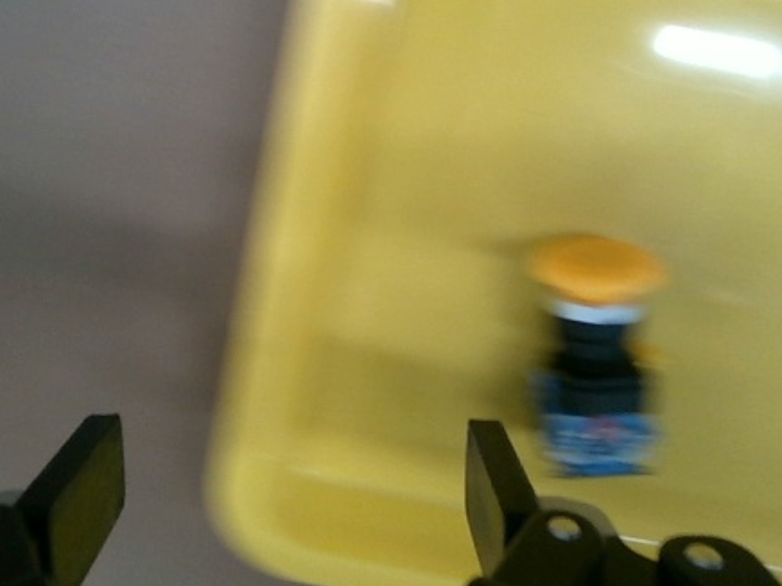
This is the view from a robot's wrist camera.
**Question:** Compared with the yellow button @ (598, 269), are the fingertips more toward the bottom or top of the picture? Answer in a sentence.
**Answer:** The fingertips are closer to the bottom edge than the yellow button @ (598, 269).

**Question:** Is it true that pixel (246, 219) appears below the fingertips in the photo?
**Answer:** No.

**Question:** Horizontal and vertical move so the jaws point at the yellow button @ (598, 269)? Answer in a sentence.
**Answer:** Go 9.4 cm to the right and 2.6 cm up.

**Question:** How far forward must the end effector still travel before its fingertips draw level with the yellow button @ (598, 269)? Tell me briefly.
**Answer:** 6.6 cm more.

